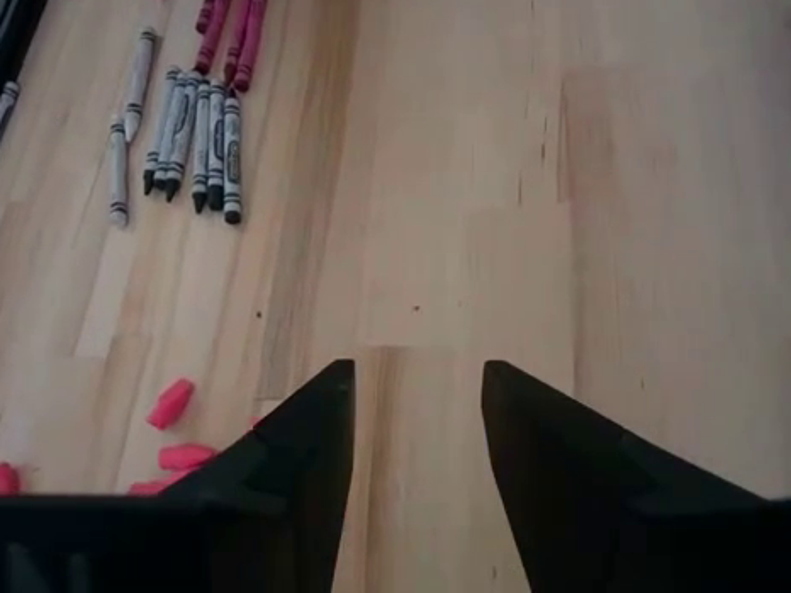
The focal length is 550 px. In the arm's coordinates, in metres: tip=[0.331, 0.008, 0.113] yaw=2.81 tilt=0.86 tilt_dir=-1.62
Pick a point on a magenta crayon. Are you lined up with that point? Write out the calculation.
Magenta crayon: pixel (252, 41)
Going straight down, the gripper lands at: (500, 473)
Gap right in the picture: about -0.120 m
Gap up in the picture: about 0.255 m
Picture right, in the arm's axes = (cos(yaw), sin(yaw)) = (cos(2.81), sin(2.81)) = (-0.946, 0.326)
Picture up, in the arm's axes = (-sin(yaw), cos(yaw)) = (-0.326, -0.946)
Move = gap right * picture right + gap up * picture up = -0.120 * (-0.946, 0.326) + 0.255 * (-0.326, -0.946) = (0.030, -0.280) m
Goal = tip + move = (0.331, 0.008) + (0.030, -0.280) = (0.361, -0.272) m
Length of the move = sqrt(0.030^2 + (-0.280)^2) = 0.282 m
Lined up (within 0.02 m)? 0.282 >= 0.02, so no
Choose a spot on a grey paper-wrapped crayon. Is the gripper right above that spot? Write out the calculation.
Grey paper-wrapped crayon: pixel (11, 92)
Going straight down, the gripper lands at: (500, 473)
Gap right in the picture: about -0.319 m
Gap up in the picture: about 0.274 m
Picture right, in the arm's axes = (cos(yaw), sin(yaw)) = (cos(2.81), sin(2.81)) = (-0.946, 0.326)
Picture up, in the arm's axes = (-sin(yaw), cos(yaw)) = (-0.326, -0.946)
Move = gap right * picture right + gap up * picture up = -0.319 * (-0.946, 0.326) + 0.274 * (-0.326, -0.946) = (0.212, -0.363) m
Goal = tip + move = (0.331, 0.008) + (0.212, -0.363) = (0.543, -0.355) m
Length of the move = sqrt(0.212^2 + (-0.363)^2) = 0.420 m
Lined up (within 0.02 m)? 0.420 >= 0.02, so no
